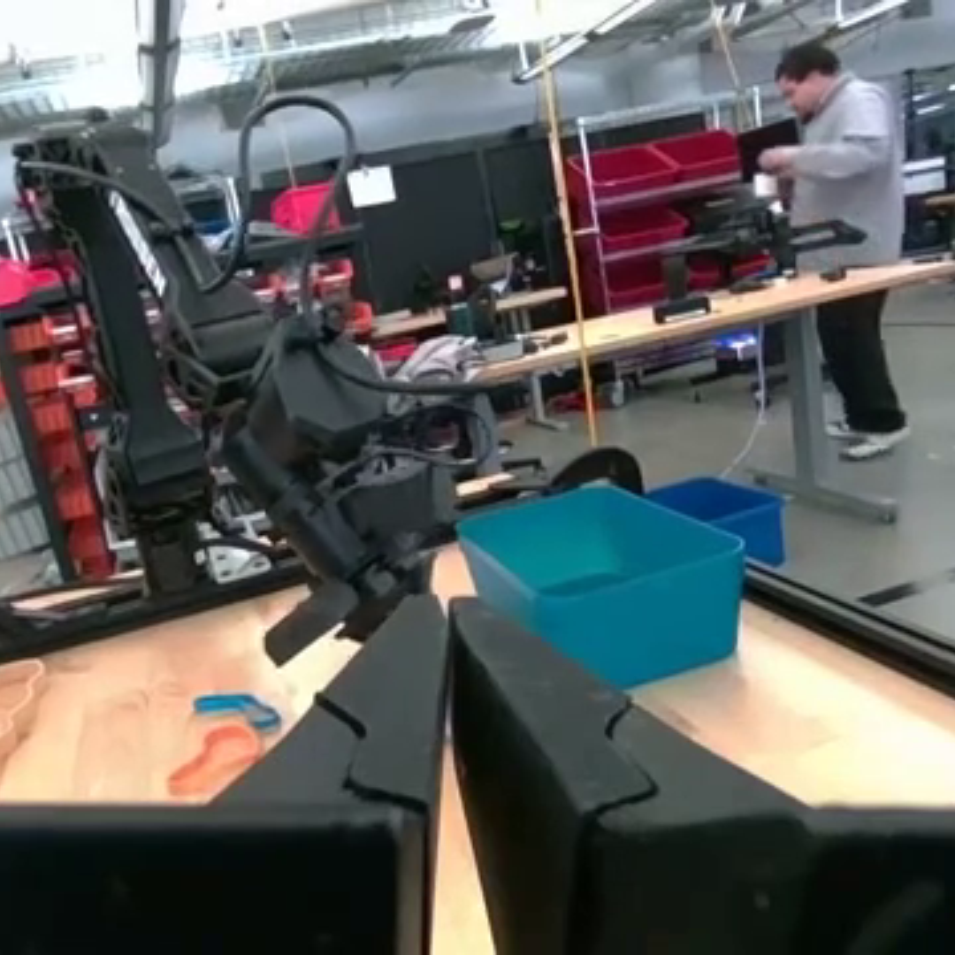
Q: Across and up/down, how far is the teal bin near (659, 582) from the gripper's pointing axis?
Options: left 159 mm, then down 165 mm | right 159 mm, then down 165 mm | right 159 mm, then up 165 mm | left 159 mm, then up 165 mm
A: right 159 mm, then down 165 mm
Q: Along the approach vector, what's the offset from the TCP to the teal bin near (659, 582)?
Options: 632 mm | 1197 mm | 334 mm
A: 334 mm
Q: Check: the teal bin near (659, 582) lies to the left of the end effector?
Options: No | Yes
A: No
